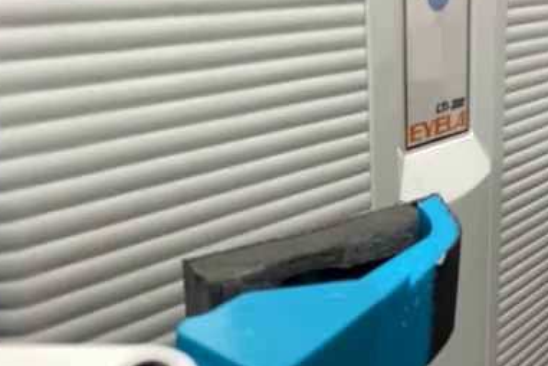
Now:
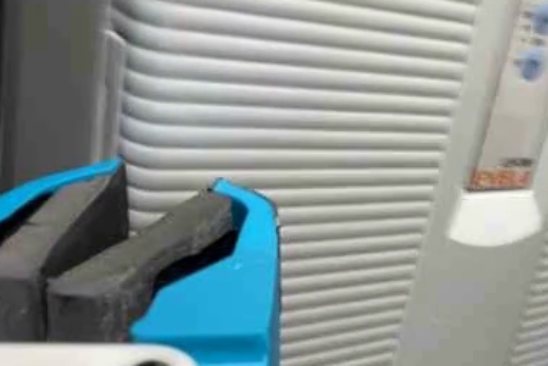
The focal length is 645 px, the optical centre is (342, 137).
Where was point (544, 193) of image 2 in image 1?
[484, 131]
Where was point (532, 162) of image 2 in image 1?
[464, 100]
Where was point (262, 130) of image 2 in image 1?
[143, 138]
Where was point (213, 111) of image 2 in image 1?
[70, 129]
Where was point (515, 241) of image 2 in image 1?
[469, 191]
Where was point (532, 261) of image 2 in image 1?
[492, 208]
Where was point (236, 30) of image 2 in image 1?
[70, 19]
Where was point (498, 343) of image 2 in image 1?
[480, 307]
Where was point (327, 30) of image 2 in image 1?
out of view
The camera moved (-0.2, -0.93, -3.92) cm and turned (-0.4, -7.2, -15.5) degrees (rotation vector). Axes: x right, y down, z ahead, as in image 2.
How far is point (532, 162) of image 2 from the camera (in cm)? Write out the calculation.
Match in image 1: (464, 100)
Lens distortion: small
Without the rotation = (464, 100) rotated by (0.4, 7.2, 15.5) degrees = (556, 140)
Parallax in x = 556 - 532 = 24 px
Pixels from centre = 556 - 342 = 214 px
Depth = (focal length * move right - pixels from centre * move ahead) / parallax = (645 * (-0.2) - 214 * (-3.92)) / 24 = (-129 - (-838.88)) / 24 = 709.88 / 24 = 29.6 cm
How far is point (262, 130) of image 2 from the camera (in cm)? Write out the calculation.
Match in image 1: (143, 138)
Lens distortion: small
Without the rotation = (143, 138) rotated by (0.4, 7.2, 15.5) degrees = (235, 93)
Parallax in y = 93 - 130 = -37 px
Pixels from centre = 93 - 137 = -44 px
Depth = (focal length * move down - pixels from centre * move ahead) / parallax = (645 * (-0.93) - (-44) * (-3.92)) / (-37) = (-599.85 - 172.48) / (-37) = -772.33 / (-37) = 20.9 cm
